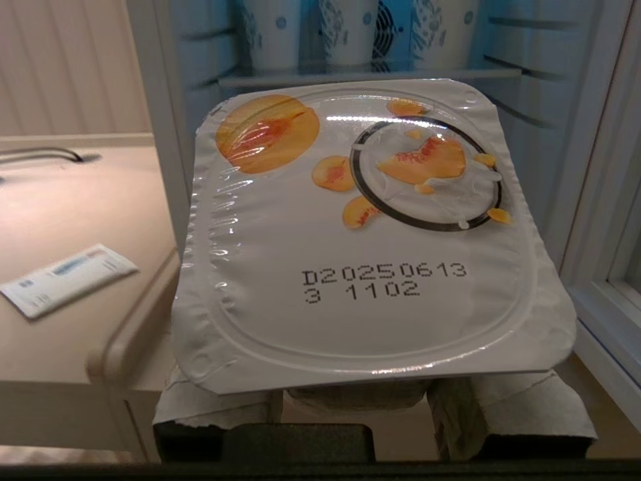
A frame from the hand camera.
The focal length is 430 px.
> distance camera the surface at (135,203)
0.67 meters.
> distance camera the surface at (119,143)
0.95 meters.
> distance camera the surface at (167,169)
0.38 meters.
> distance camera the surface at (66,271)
0.49 meters.
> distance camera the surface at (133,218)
0.62 meters.
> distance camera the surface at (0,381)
0.35 meters.
